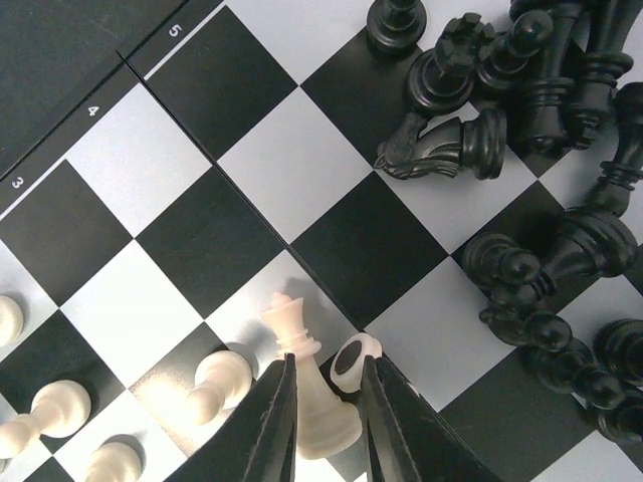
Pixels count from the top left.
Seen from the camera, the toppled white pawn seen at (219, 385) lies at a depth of 9.9 cm.
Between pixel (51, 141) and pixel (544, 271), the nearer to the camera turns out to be pixel (544, 271).
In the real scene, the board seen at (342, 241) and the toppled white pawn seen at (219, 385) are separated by 4.9 cm, point to point.
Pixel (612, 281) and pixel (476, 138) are 5.7 cm apart.
